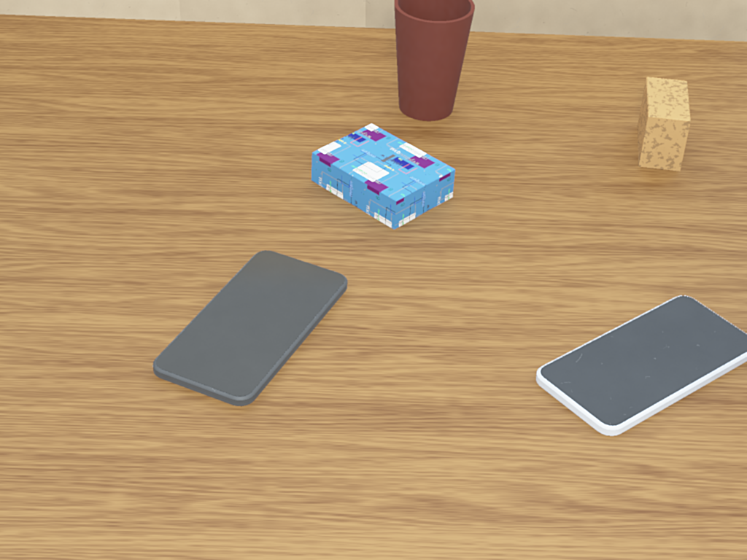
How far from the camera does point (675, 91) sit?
3.927 feet

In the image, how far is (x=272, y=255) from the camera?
105.4cm

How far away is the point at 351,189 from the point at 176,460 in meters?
0.307

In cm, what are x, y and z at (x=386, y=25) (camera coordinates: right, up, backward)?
(1.3, 25.2, -143.4)

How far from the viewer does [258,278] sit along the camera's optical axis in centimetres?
103.1

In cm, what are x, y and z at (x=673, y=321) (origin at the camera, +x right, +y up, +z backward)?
(21.0, -2.9, -101.6)

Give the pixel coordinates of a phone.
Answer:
(250, 328)

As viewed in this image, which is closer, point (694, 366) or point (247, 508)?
point (247, 508)

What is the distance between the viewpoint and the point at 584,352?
3.227ft

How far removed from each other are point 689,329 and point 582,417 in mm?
124

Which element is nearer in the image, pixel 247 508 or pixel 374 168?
pixel 247 508

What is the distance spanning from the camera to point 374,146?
3.755 feet

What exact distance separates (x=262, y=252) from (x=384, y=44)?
1.178 feet

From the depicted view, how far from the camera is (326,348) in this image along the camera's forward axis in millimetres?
986

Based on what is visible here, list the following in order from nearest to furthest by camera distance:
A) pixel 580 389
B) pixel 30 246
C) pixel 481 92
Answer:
pixel 580 389 → pixel 30 246 → pixel 481 92

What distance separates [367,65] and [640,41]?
26.9 cm

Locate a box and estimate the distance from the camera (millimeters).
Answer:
(663,124), 1165 millimeters

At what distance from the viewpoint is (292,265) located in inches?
41.19

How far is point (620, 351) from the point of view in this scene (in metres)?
0.987
